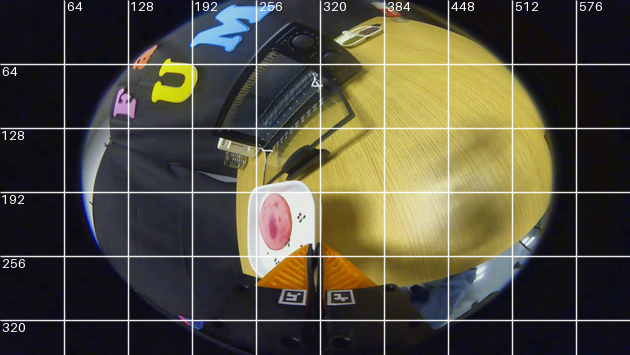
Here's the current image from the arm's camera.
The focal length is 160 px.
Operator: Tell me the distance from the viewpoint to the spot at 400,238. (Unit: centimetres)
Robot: 16.4 cm.
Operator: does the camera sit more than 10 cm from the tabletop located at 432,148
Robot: Yes.
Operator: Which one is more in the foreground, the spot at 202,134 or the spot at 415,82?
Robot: The spot at 415,82.
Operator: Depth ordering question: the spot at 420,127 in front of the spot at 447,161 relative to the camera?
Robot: No.
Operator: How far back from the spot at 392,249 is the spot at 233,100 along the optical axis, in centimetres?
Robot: 7.5 cm.
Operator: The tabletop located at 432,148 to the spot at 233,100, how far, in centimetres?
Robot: 34.4 cm.
